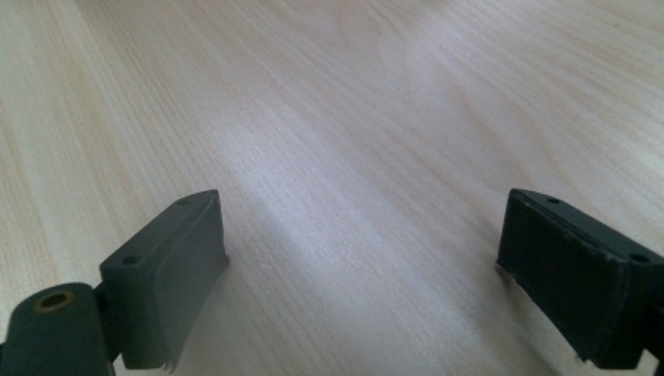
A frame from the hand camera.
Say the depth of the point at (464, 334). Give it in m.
0.116 m
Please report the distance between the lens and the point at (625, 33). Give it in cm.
19.4 cm
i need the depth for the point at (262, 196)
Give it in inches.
5.7 in
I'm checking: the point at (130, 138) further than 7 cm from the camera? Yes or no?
yes
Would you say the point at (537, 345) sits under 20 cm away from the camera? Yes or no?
yes
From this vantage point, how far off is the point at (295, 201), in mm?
144 mm
